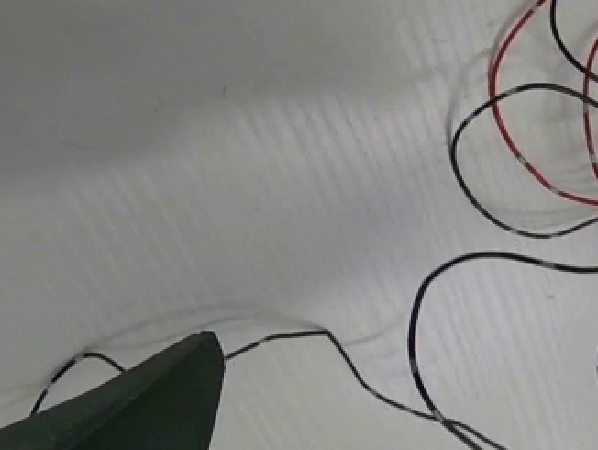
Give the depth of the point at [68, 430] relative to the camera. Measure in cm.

Roughly 9.6 cm.

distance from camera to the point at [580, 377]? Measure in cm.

Roughly 25.8 cm.

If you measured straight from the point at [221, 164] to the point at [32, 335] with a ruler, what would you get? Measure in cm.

Roughly 7.5 cm.

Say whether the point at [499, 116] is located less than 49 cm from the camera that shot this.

Yep.

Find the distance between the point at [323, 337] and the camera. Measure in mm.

Roughly 232 mm.

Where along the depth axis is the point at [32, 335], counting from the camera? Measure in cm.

Roughly 21.7 cm.

